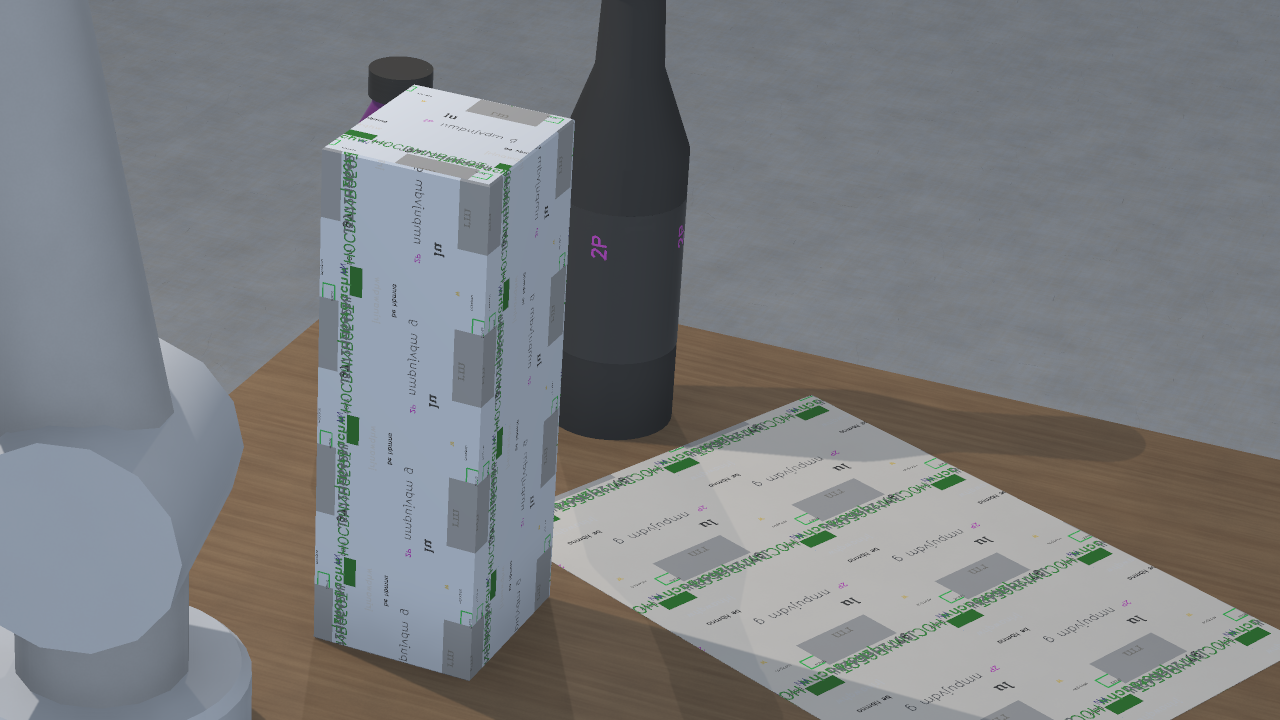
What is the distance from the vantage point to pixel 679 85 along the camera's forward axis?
363.9 cm

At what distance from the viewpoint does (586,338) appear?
1.542 metres

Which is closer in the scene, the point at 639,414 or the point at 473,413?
the point at 473,413

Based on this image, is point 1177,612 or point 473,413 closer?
point 473,413

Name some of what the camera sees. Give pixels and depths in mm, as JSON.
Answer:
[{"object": "box", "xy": [439, 376], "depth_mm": 1309}]

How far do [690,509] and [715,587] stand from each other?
0.230 feet

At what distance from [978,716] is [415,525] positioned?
24.4 cm

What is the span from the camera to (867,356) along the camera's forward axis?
3.056 m

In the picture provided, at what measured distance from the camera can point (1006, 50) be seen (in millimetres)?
3796

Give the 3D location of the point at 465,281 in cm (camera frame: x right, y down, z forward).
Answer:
(-6.8, -3.0, 128.6)

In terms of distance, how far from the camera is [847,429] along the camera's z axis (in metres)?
1.586

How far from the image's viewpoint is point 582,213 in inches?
59.74

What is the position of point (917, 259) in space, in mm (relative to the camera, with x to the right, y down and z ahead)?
(272, -99, 3258)

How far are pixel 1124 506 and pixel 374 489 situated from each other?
0.382m

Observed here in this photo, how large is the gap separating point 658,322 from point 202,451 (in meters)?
0.344

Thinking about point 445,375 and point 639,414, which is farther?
point 639,414

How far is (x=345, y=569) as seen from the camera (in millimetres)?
1366

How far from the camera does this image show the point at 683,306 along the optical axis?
123.24 inches
